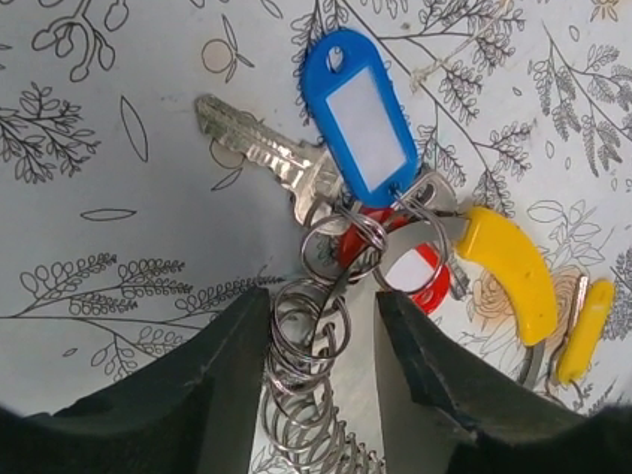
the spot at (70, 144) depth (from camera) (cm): 11.3
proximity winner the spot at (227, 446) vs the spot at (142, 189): spot at (227, 446)
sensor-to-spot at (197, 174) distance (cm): 12.9
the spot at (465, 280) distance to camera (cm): 19.2
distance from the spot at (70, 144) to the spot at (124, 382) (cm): 5.1
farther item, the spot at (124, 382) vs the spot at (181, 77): spot at (181, 77)
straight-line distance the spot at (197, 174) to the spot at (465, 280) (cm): 10.2
